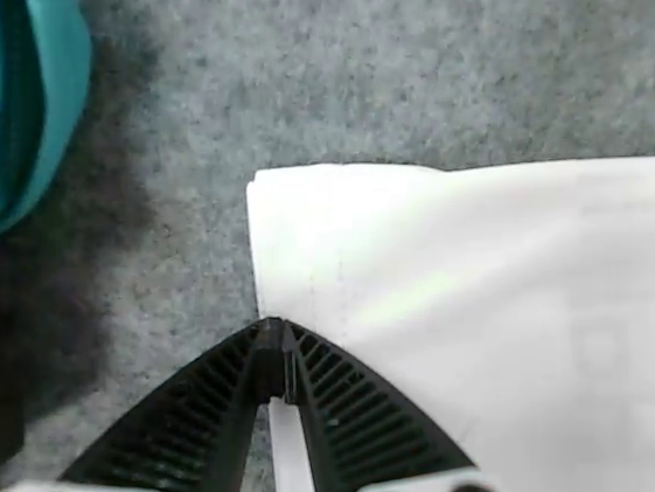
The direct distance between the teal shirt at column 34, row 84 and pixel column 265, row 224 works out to 2.1 in.
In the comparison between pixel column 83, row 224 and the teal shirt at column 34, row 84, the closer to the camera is the teal shirt at column 34, row 84.
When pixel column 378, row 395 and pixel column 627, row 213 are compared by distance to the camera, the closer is pixel column 378, row 395.
